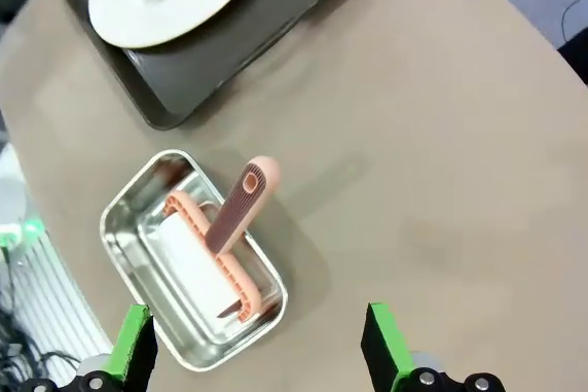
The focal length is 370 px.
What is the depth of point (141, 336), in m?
0.117
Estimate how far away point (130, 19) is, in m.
0.400
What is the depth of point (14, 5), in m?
1.151
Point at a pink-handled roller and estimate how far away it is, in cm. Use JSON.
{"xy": [257, 183], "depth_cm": 23.9}
